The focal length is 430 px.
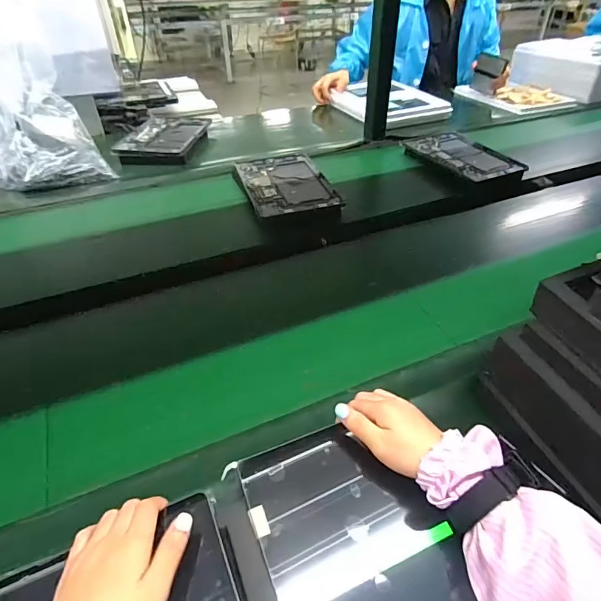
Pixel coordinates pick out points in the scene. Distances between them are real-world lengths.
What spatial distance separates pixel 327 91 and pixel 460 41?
1.688 ft

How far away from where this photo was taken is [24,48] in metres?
0.971

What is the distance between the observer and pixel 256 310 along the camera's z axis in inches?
32.98

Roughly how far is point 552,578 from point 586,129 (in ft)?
4.815

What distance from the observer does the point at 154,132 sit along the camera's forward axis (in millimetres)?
1096

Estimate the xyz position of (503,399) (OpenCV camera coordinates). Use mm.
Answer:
(226, 109, 465)

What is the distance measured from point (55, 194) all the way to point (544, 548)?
1006mm

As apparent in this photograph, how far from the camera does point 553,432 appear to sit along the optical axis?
16.08 inches

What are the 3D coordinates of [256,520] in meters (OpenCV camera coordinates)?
(-0.037, 0.190, 0.371)

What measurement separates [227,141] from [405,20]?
2.362ft

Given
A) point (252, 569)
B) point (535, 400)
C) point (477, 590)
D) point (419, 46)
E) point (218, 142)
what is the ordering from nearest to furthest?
point (477, 590) < point (252, 569) < point (535, 400) < point (218, 142) < point (419, 46)

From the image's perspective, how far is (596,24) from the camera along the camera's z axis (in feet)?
6.101

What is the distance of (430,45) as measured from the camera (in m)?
1.448

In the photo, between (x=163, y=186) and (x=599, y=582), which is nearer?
(x=599, y=582)

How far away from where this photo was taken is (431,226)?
1.051 meters

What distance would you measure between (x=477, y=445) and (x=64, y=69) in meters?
1.210

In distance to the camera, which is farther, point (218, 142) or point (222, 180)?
point (218, 142)

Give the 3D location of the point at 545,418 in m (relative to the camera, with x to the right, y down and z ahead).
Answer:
(0.244, 0.117, 0.414)

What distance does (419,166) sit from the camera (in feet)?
3.411

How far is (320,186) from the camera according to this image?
0.868 meters

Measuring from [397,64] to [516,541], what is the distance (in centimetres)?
150.3

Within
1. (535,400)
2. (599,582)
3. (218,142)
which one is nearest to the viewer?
(599,582)
